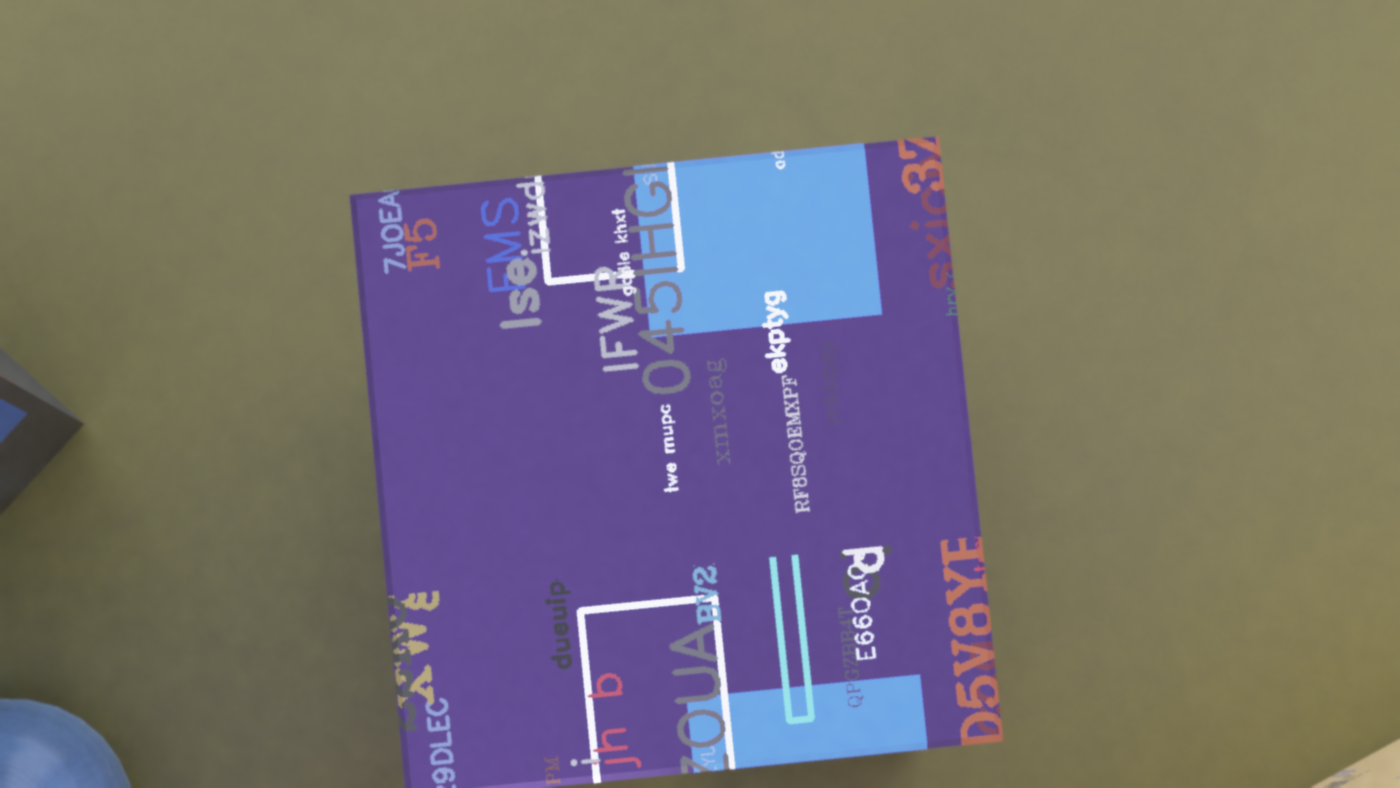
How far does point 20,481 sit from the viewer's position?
2.135 feet

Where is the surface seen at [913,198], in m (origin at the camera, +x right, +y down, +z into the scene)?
(0.025, -0.023, 0.481)

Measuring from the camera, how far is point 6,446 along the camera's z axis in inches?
24.43

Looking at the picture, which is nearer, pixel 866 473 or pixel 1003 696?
pixel 866 473

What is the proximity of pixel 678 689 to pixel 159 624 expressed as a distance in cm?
20.0

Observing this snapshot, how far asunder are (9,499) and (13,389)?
64mm

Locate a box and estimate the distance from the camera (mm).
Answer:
[674,468], 478 mm

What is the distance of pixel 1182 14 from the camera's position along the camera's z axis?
667 mm

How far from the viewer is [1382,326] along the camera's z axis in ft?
2.17

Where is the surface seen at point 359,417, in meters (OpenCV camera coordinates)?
(-0.055, 0.004, 0.661)

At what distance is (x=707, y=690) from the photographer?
0.48 meters

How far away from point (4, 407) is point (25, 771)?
59mm

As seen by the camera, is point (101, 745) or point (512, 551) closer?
point (512, 551)

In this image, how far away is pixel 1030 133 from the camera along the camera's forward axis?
665mm

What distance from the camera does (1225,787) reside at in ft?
2.15

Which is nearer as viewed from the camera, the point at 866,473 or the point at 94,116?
the point at 866,473

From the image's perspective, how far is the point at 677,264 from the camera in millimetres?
480

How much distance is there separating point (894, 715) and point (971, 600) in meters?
0.02
